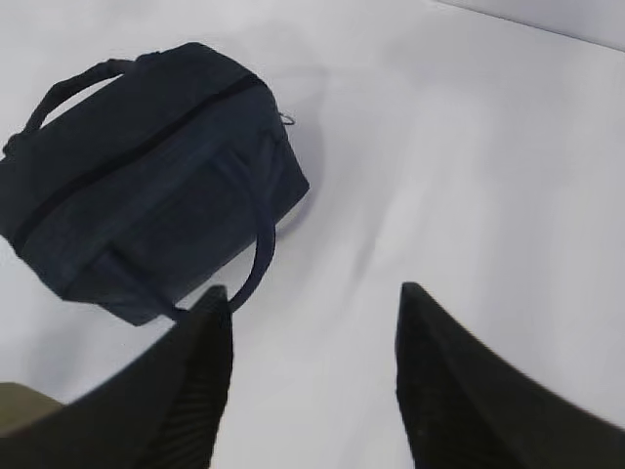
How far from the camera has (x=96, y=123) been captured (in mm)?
368

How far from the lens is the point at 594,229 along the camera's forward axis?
1.587 ft

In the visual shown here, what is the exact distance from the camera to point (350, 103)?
552 millimetres

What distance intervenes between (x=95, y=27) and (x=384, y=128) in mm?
394

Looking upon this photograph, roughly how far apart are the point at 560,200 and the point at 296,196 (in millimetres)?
271

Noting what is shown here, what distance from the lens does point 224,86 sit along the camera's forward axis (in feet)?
1.219

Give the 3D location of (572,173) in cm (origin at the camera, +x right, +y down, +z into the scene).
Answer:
(26.8, -4.5, 50.3)

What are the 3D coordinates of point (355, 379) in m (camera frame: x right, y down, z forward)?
(0.040, 0.158, 0.465)

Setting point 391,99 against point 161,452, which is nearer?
point 161,452

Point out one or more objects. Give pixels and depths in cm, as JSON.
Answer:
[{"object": "zipper", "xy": [128, 161], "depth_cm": 34.9}]

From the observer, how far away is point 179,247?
358mm

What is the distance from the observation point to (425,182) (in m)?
0.516

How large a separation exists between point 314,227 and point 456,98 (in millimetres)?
217

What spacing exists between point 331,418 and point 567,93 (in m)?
0.424

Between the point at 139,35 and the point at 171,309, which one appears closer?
the point at 171,309

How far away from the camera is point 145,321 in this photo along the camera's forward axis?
1.615ft

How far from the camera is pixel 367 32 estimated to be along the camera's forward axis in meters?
0.579

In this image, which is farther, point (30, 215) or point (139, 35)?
point (139, 35)
